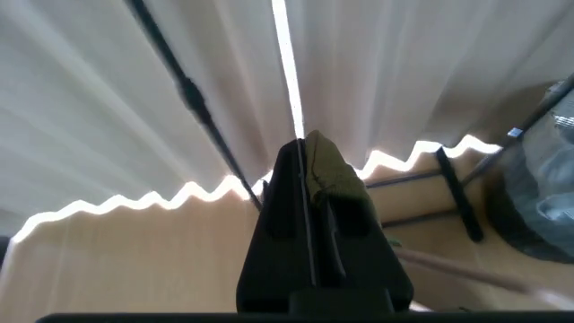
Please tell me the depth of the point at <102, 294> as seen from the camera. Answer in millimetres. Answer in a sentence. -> It's 1178 mm away.
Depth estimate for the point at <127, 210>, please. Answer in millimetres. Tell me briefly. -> Close to 1317 mm.
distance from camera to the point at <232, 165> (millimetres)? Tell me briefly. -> 679 mm.
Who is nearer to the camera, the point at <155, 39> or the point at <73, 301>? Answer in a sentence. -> The point at <155, 39> sits closer.
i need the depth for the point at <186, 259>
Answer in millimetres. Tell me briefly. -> 1189 mm or so.
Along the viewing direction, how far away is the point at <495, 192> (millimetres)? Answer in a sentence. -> I'd estimate 1019 mm.
